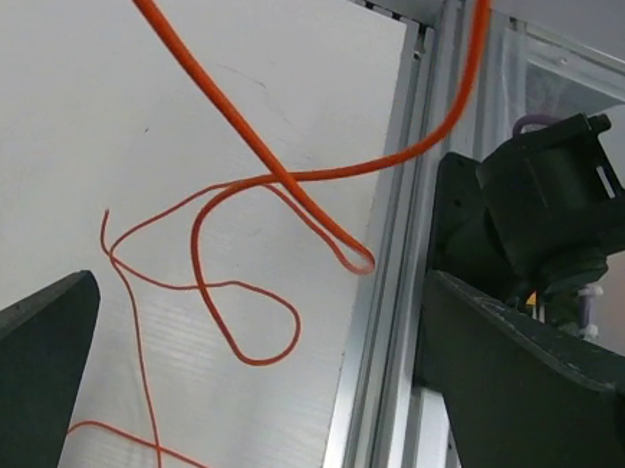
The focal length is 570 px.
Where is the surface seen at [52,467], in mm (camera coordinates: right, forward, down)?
(-56, 117, 50)

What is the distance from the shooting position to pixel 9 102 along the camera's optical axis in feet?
1.25

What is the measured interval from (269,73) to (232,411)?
273mm

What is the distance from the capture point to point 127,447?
12.36 inches

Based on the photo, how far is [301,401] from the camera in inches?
14.13

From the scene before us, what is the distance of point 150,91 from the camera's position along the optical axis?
0.42m

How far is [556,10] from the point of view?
23.03 inches

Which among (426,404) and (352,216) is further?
(352,216)

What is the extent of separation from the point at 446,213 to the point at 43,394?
1.243 feet

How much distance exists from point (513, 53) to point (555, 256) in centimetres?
32.8

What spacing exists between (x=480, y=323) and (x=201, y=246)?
289 mm

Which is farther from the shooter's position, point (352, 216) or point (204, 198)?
point (352, 216)

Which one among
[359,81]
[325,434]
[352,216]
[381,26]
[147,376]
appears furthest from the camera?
[381,26]

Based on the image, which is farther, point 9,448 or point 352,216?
point 352,216

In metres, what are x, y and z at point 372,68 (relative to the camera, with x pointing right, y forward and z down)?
(0.053, 0.509, -0.149)

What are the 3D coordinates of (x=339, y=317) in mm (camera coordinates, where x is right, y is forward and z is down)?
(18, 393, 58)

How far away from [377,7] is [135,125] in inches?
12.00

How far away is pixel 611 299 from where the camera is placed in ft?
1.56

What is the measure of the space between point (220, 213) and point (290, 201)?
5.5 centimetres

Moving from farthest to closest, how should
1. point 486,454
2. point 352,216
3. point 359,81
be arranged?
point 359,81, point 352,216, point 486,454

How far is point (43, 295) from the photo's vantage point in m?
0.12

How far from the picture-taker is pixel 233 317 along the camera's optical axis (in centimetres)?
36.7

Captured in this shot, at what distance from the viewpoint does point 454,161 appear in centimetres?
47.7
